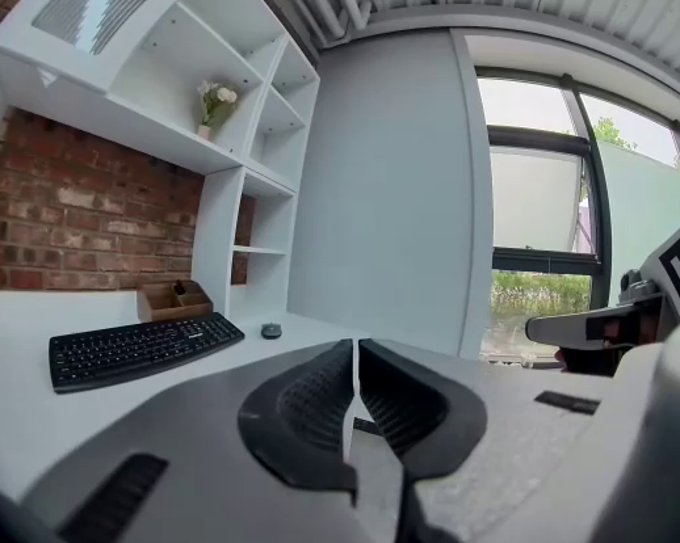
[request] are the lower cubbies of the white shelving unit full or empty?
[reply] they look empty.
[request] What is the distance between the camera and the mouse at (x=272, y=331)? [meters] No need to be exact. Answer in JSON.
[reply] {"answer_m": 0.57}
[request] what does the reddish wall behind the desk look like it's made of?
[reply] brick
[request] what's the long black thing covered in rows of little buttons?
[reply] a computer keyboard
